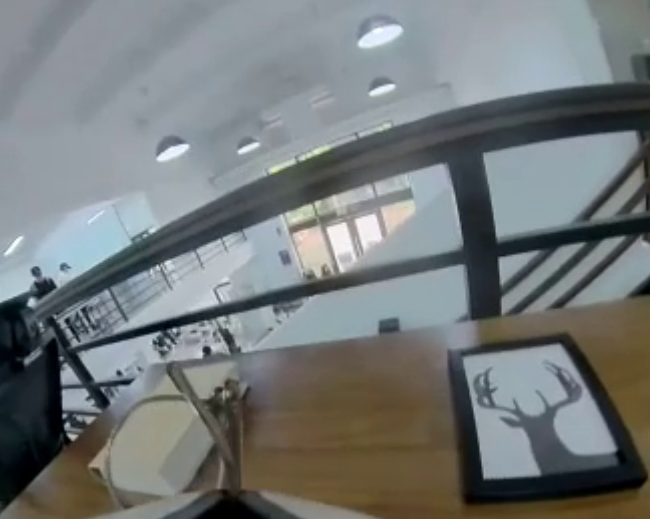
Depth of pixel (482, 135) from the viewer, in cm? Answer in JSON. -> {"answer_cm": 47.7}
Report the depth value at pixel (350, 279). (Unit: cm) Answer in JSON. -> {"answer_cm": 60.5}
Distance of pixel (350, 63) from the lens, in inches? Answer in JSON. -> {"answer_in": 219.8}
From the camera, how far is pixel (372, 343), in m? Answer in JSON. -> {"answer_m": 0.458}
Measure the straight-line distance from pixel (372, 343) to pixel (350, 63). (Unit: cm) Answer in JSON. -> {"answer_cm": 637.4}
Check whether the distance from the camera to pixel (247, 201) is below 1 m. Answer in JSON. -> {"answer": true}
